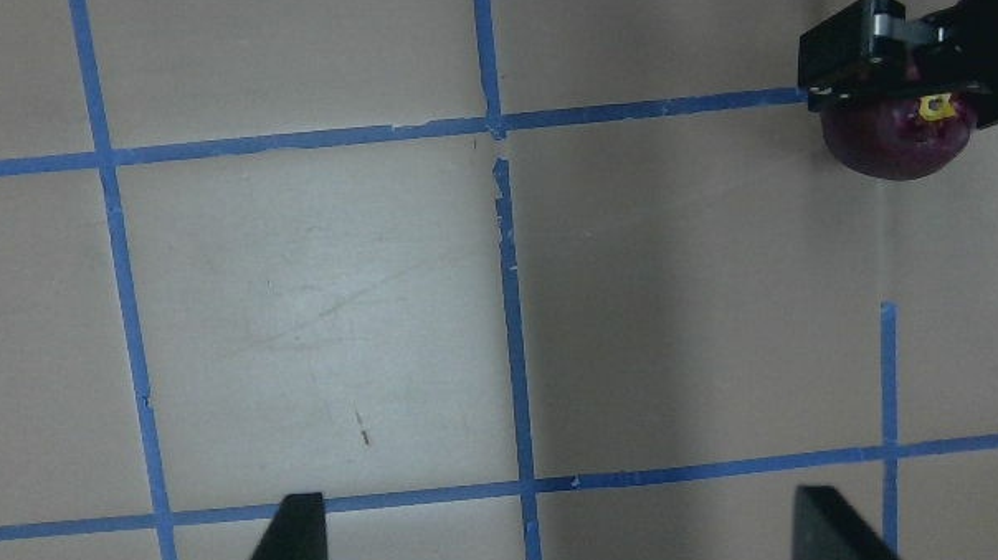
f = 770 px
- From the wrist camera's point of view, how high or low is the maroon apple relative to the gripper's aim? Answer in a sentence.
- Measured in the wrist cam image, the maroon apple's vertical distance from the end effector's aim line is 7.8 cm up.
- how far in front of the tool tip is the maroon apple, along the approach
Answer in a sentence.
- Along the gripper's pointing direction, the maroon apple lies ahead of the fingertips by 25.8 cm.
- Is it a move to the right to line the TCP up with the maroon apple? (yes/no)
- yes
